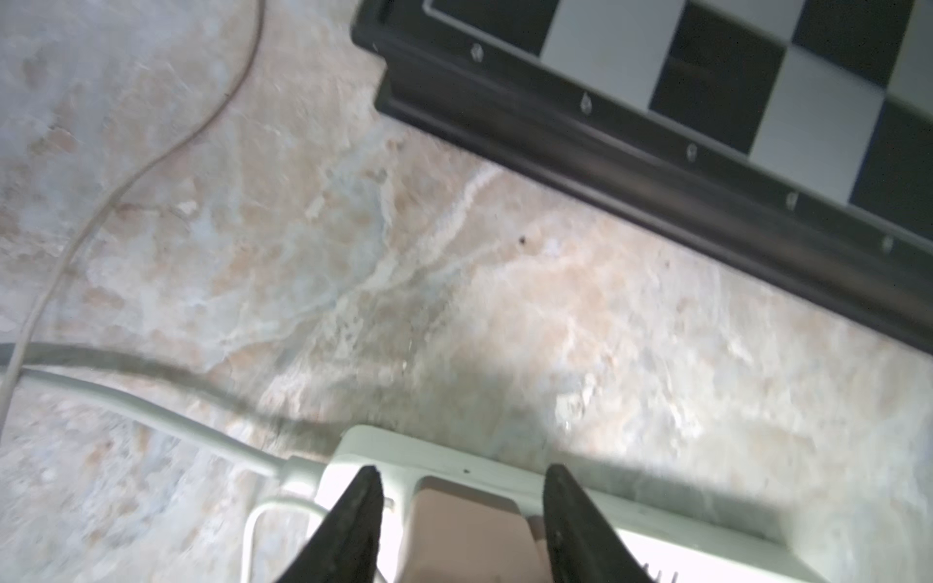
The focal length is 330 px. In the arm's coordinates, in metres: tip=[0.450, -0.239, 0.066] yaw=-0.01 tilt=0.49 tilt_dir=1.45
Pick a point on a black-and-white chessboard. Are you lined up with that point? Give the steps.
Black-and-white chessboard: at (795, 83)
Spot straight below the gripper: (454, 417)
Offset right in the image ~ 0.120 m
Offset up in the image ~ 0.121 m
Image right, in the arm's axes = (cos(yaw), sin(yaw)) = (cos(-0.01), sin(-0.01)) = (1.000, -0.010)
Image up, in the arm's axes = (-sin(yaw), cos(yaw)) = (0.010, 1.000)
Move = offset right * image right + offset up * image up = 0.120 * (1.000, -0.010) + 0.121 * (0.010, 1.000) = (0.121, 0.120) m
Goal = tip + move = (0.450, -0.239) + (0.121, 0.120) = (0.571, -0.119) m
Distance to move = sqrt(0.121**2 + 0.120**2) = 0.170 m
Lined up (within 0.02 m)? 0.170 >= 0.02, so no
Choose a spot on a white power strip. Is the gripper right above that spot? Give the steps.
White power strip: at (691, 551)
Spot straight below the gripper: (454, 417)
Offset right in the image ~ 0.091 m
Offset up in the image ~ -0.043 m
Image right, in the arm's axes = (cos(yaw), sin(yaw)) = (cos(-0.01), sin(-0.01)) = (1.000, -0.010)
Image up, in the arm's axes = (-sin(yaw), cos(yaw)) = (0.010, 1.000)
Move = offset right * image right + offset up * image up = 0.091 * (1.000, -0.010) + (-0.043) * (0.010, 1.000) = (0.091, -0.044) m
Goal = tip + move = (0.450, -0.239) + (0.091, -0.044) = (0.541, -0.283) m
Distance to move = sqrt(0.091**2 + (-0.044)**2) = 0.101 m
Lined up (within 0.02 m)? 0.101 >= 0.02, so no
